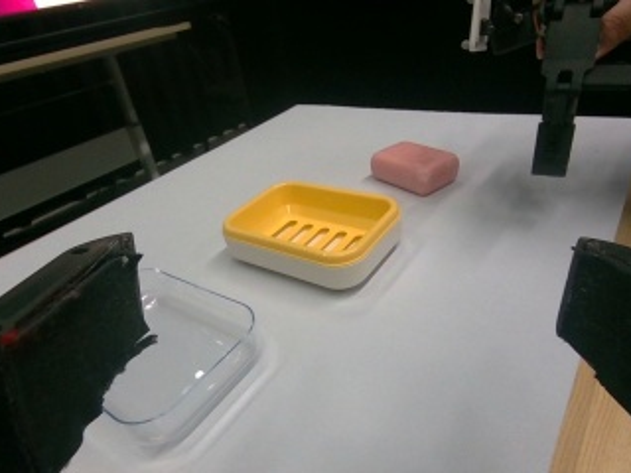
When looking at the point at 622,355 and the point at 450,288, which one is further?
the point at 450,288

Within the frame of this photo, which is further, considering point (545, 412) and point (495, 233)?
point (495, 233)

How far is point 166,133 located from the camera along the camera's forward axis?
2.164 meters

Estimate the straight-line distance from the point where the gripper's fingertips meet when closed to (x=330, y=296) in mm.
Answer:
197

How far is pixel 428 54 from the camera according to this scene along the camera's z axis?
3.182 ft

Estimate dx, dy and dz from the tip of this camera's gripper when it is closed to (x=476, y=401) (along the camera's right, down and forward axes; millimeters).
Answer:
(74, 78, 108)

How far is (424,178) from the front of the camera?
15.64 inches

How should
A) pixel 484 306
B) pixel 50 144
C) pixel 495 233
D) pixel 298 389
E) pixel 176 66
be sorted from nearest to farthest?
pixel 298 389 → pixel 484 306 → pixel 495 233 → pixel 50 144 → pixel 176 66

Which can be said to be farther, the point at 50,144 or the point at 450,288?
the point at 50,144

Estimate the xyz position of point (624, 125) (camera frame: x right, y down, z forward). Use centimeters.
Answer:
(35.0, -12.7, 48.7)

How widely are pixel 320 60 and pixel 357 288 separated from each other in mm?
1125

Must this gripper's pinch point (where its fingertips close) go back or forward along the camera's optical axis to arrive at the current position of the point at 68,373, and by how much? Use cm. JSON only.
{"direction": "back", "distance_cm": 4.3}

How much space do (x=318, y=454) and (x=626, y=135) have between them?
0.472m

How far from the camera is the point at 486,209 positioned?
37.6cm

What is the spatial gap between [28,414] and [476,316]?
255 millimetres

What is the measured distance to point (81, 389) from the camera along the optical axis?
0.242 feet

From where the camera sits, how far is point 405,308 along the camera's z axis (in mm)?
285

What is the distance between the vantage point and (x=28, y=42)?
105.6 cm

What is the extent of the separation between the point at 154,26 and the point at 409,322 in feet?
4.521

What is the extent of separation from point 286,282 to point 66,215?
6.630ft

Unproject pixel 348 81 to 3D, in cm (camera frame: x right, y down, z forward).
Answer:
(9.2, -44.3, 122.0)

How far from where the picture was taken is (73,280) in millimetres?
74

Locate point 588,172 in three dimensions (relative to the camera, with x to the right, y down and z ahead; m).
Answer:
(0.258, -0.061, 0.405)

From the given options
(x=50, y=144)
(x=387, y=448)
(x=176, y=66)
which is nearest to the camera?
(x=387, y=448)

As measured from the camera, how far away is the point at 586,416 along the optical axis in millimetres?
207

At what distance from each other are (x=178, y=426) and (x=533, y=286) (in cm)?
23.6

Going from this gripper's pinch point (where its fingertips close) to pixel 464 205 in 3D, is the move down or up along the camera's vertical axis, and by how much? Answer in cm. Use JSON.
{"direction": "up", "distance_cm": 3.4}
